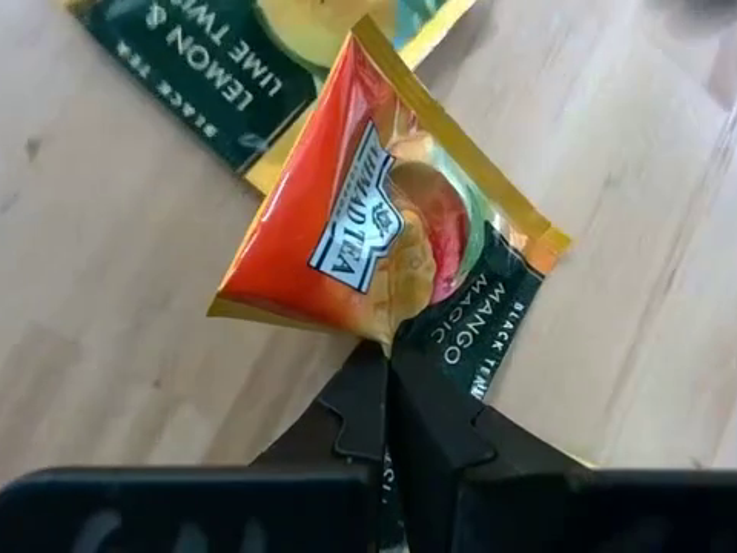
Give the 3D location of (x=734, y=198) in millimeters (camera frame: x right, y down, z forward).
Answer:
(112, -24, 156)

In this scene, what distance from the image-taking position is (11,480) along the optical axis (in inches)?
3.45

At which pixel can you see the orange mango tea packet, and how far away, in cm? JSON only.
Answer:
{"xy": [380, 231], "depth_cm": 9.4}

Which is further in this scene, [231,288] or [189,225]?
[189,225]

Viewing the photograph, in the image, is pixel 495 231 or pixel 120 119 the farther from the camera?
pixel 495 231

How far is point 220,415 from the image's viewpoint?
3.97 inches

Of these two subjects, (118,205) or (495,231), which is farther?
(495,231)

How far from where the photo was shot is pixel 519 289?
0.12m

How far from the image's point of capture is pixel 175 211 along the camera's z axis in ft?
0.32

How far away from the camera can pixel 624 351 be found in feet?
0.46

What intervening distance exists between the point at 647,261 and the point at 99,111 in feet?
0.47

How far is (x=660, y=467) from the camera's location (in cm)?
14.3

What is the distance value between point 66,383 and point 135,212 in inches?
1.38

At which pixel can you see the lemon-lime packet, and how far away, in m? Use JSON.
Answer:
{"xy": [254, 56], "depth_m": 0.102}

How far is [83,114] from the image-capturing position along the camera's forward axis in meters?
0.09

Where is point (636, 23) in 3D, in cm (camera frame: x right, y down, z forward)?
(7.6, -7.1, 14.4)

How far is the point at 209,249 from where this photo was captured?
0.331 feet

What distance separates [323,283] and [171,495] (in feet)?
0.18

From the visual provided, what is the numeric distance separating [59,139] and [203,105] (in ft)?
0.09
